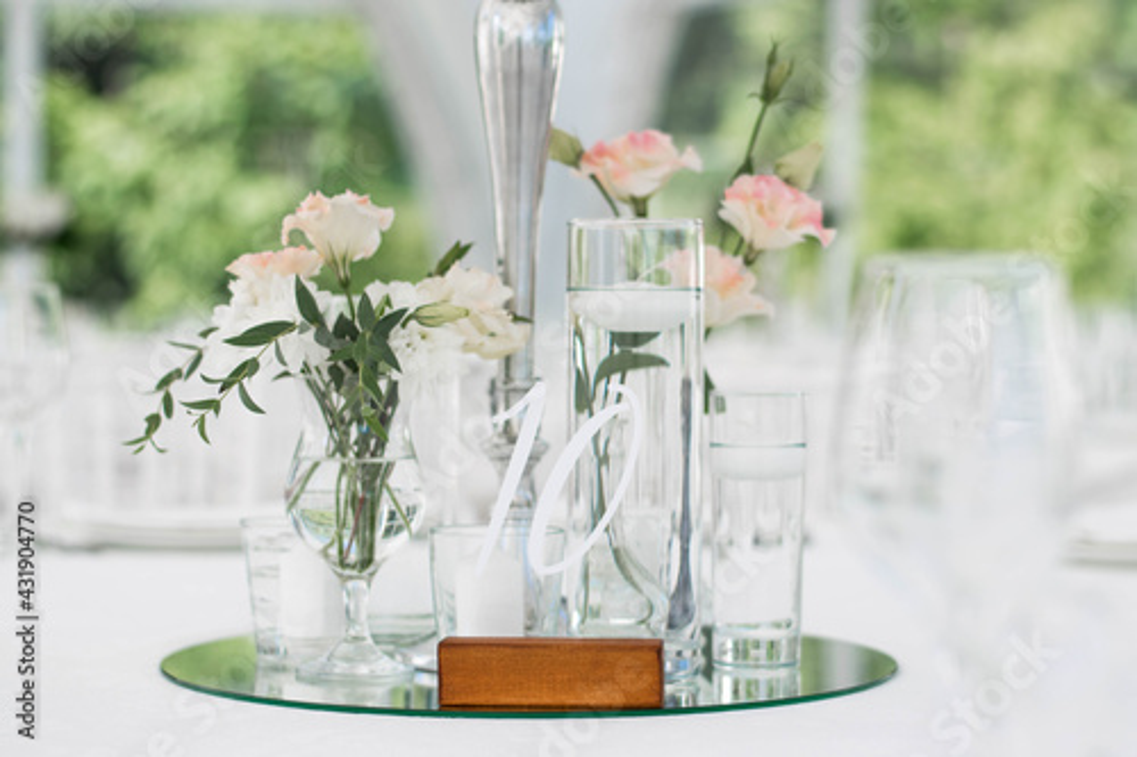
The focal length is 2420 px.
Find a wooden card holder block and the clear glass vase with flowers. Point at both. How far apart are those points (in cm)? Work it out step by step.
Wooden card holder block: pixel (551, 674), depth ≈ 109.0 cm
Clear glass vase with flowers: pixel (342, 387), depth ≈ 115.8 cm
Difference across the image ≈ 16.3 cm
Depth difference = 115.8 − 109.0 = 6.8 cm
Straight-line distance = √(difference across the image² + depth difference²) = √(16.3² + 6.8²) = 17.7 cm
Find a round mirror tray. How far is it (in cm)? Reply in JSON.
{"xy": [421, 692], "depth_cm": 113.3}
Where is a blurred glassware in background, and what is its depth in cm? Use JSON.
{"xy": [960, 442], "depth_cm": 86.6}
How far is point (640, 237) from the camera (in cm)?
115.6
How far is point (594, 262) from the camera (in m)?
1.157
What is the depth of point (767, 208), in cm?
124.6
